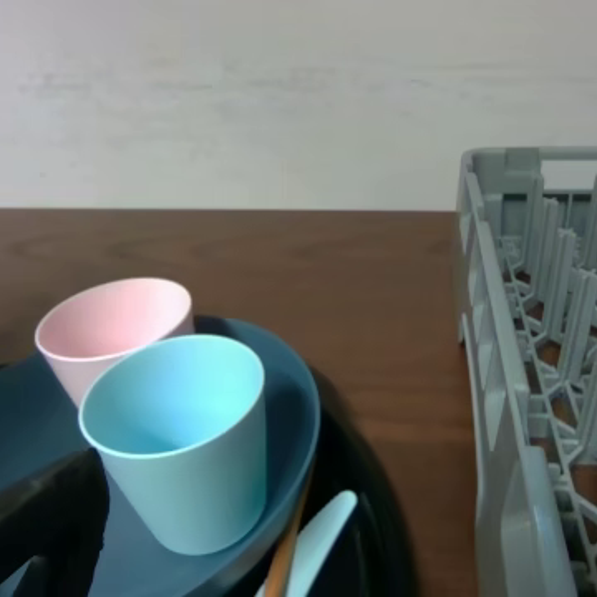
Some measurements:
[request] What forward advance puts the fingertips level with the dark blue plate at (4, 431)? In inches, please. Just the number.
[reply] 6.2
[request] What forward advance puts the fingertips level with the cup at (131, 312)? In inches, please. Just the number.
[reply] 7.6
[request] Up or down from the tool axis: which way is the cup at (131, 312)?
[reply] down
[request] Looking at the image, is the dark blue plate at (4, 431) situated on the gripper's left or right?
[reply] left
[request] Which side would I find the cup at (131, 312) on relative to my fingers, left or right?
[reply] left
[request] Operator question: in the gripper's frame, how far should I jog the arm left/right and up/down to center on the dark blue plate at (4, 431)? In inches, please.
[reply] left by 8.0, down by 4.5
